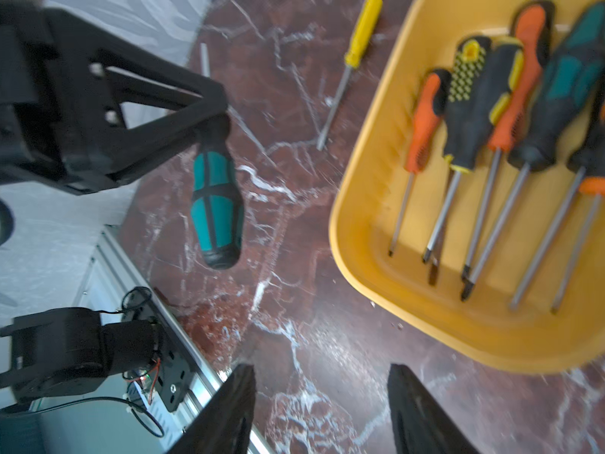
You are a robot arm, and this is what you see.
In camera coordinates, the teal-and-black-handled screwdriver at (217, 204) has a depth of 0.136m.
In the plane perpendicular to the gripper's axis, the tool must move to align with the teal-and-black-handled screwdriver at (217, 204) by 0.055m to the left and 0.037m up.
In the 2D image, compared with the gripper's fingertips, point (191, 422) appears lower.
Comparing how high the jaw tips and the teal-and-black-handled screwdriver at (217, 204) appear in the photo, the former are lower.
